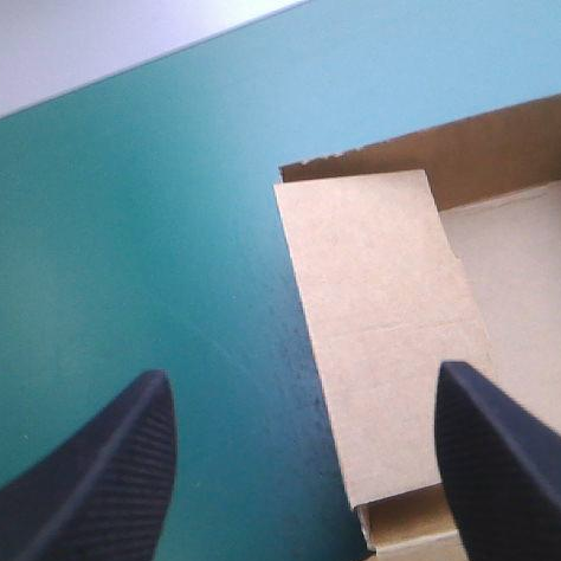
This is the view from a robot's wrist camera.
remaining stroke from the jaw tips to the box at 507,269	27.3 cm.
the box at 507,269 left-right relation to gripper	Right.
